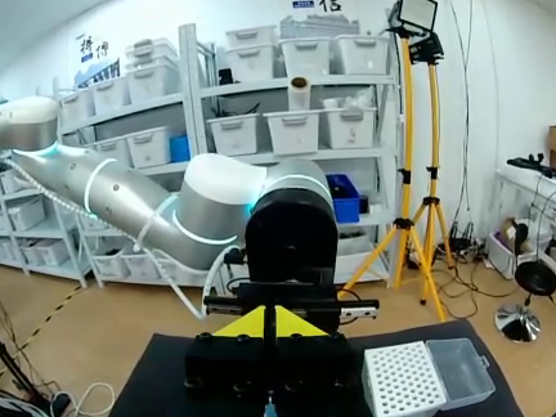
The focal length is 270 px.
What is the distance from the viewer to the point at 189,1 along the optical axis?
5.350 feet

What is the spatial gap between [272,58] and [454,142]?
158.6 centimetres

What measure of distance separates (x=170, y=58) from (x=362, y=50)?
4.013ft

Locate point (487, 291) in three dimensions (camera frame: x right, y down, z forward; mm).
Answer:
(1529, 598, 1477)

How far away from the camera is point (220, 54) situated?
1.783 m

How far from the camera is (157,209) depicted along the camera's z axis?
36.5 centimetres

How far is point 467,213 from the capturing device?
2.019m

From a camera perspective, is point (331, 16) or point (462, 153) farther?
point (462, 153)

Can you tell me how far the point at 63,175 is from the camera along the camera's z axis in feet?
1.119

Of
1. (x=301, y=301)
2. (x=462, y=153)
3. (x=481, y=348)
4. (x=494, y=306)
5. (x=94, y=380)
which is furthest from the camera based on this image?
(x=462, y=153)

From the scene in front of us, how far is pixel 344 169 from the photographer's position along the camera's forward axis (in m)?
2.025

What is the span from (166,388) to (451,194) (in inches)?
93.00

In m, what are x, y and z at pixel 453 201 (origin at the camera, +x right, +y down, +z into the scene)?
(1.519, -0.065, 1.997)

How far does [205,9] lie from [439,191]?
2395 millimetres

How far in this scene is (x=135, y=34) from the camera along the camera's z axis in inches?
67.90

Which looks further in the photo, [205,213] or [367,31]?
[367,31]

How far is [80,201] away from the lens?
35.0 cm

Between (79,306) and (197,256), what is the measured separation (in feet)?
6.997

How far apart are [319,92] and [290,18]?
69.7 centimetres

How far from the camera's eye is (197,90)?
1401 millimetres

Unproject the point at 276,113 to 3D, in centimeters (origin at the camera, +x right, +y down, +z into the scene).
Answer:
(-0.9, -48.2, 132.8)

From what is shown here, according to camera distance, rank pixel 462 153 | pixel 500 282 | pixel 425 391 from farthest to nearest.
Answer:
pixel 462 153, pixel 500 282, pixel 425 391

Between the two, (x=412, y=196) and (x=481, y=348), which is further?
(x=412, y=196)
